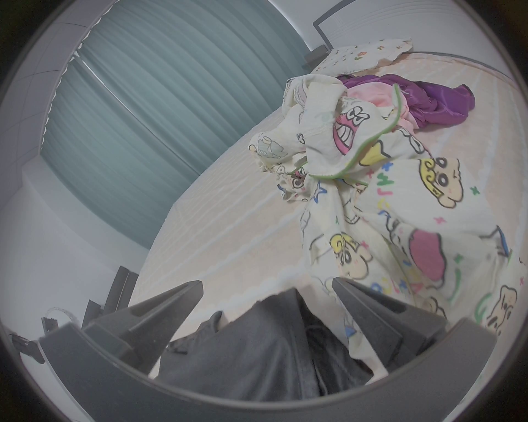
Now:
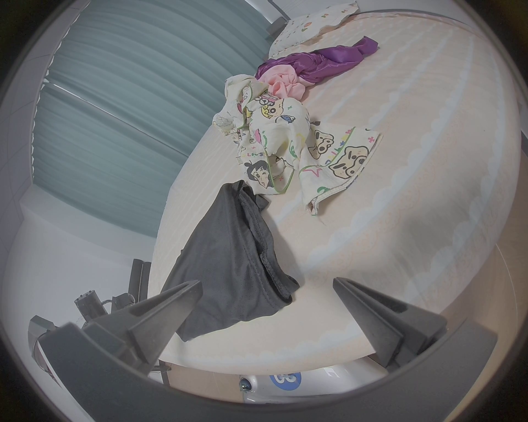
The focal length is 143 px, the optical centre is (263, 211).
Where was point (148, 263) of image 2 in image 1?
[135, 275]
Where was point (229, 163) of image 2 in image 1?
[261, 219]
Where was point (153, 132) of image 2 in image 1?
[168, 139]
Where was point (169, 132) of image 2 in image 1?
[185, 143]
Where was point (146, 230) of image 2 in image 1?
[140, 239]
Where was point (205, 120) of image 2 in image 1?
[226, 140]
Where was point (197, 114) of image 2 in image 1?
[218, 131]
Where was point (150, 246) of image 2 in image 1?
[141, 258]
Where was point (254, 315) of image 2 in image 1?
out of view
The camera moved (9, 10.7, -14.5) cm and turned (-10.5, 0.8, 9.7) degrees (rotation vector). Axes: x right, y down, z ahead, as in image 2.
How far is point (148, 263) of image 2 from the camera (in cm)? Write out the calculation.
Match in image 1: (135, 275)
Lens distortion: too large to triangulate
Depth ≈ 177.1 cm
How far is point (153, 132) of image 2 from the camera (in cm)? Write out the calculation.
Match in image 1: (168, 139)
Lens distortion: too large to triangulate
Depth ≈ 115.4 cm
